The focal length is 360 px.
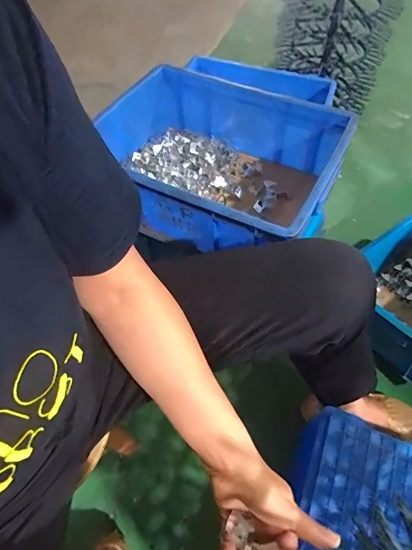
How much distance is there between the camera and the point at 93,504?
0.67m

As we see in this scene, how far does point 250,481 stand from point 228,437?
4.4 centimetres

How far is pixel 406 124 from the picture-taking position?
129.7 cm

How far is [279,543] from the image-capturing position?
1.208 feet

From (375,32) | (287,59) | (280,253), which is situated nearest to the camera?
(280,253)

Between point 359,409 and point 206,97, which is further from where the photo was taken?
point 206,97

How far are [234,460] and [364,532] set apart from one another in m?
0.30

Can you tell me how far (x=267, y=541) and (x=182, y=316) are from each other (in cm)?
24.5

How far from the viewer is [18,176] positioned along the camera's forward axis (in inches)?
8.18

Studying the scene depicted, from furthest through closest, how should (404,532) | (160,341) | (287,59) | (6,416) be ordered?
(287,59)
(404,532)
(160,341)
(6,416)

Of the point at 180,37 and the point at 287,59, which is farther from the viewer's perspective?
the point at 180,37

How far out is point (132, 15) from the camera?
1.96 m

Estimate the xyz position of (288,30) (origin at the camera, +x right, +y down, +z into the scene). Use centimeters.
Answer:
(26.2, -77.6, 115.0)

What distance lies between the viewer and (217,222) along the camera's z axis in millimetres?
540

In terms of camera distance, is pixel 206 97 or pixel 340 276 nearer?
pixel 340 276

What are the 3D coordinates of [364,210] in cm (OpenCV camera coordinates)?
(54.1, -21.8, 123.2)

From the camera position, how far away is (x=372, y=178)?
1190 millimetres

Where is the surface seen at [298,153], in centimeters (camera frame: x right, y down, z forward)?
(18.4, -24.1, 72.2)

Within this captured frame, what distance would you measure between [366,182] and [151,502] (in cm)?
110.4

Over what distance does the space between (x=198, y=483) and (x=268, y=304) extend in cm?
45.9

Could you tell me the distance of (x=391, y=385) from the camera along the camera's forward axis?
30.90 inches

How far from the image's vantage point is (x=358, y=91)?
1.18m

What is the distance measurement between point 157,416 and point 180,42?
6.236 ft
